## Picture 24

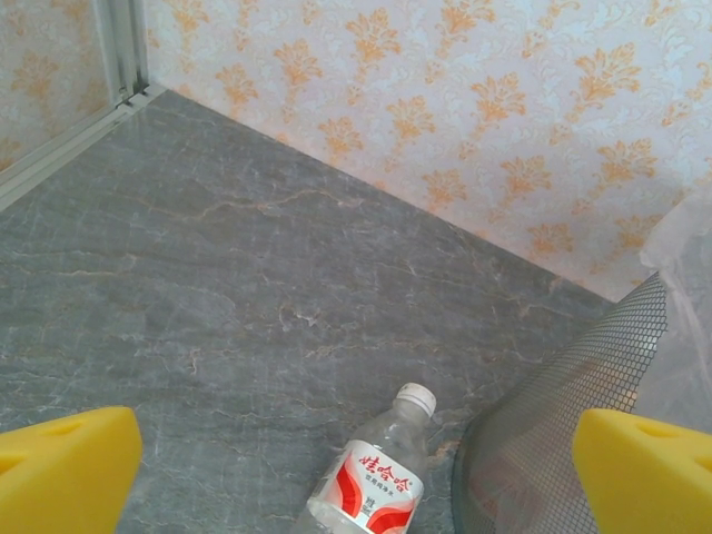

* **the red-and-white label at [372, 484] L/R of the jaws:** right
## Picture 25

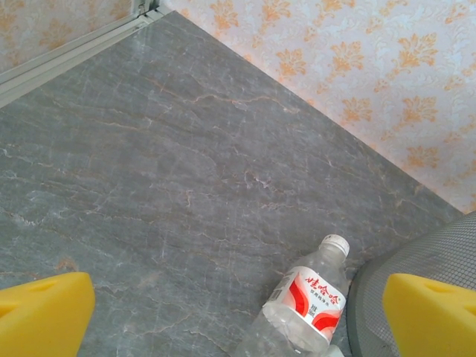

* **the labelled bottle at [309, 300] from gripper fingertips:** 21.0 cm
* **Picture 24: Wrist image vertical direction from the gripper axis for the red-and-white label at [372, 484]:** down
